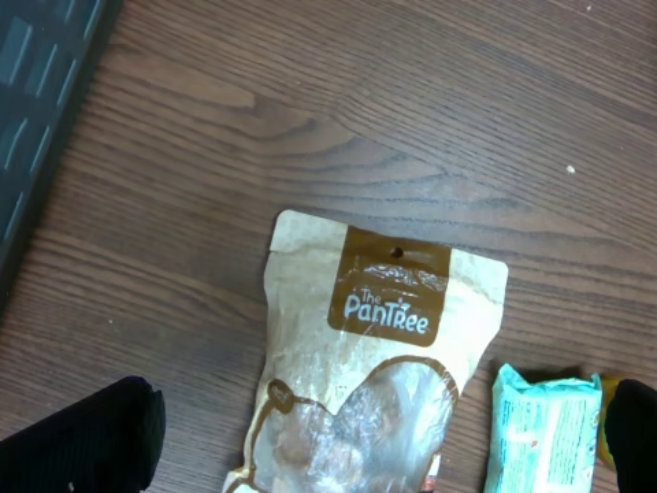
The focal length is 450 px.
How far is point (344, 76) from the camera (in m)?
0.287
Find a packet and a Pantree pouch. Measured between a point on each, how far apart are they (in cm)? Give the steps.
Packet: pixel (548, 412), depth ≈ 28.9 cm
Pantree pouch: pixel (386, 303), depth ≈ 27.0 cm
Offset in the image plane ≈ 13.0 cm
Depth offset = 28.9 − 27.0 = 1.9 cm
Total distance = √(offset in the image plane² + depth offset²) = √(13.0² + 1.9²) = 13.1 cm
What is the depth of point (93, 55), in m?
0.258
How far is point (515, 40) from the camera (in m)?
0.300
